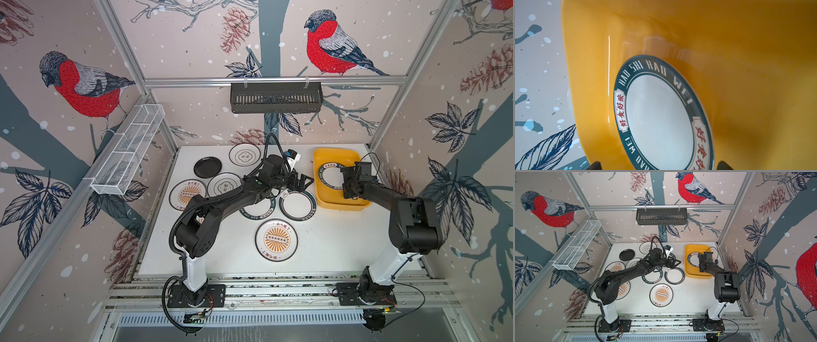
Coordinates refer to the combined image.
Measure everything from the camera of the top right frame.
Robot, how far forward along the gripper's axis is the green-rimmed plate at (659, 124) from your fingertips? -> 61 mm more.
